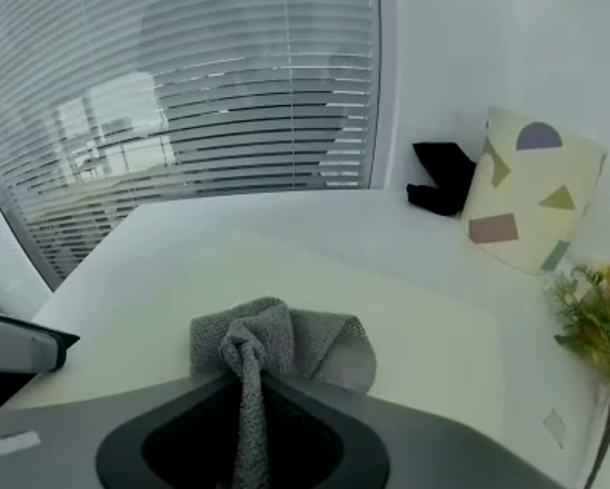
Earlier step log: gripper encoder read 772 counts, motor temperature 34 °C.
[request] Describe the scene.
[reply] A pale table stands beside a window with horizontal blinds. A bunched grey fabric is at the gripper, and a black item, a cream object with colored geometric shapes and some flowers are on the right.
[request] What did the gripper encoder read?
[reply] 772 counts
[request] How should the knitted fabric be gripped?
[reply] Pinch a thick fold firmly and lift slowly so it doesn't slip out.
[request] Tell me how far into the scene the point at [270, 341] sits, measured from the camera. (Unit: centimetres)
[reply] roughly 11 centimeters
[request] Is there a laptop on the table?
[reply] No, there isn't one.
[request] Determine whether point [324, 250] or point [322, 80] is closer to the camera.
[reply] point [324, 250]
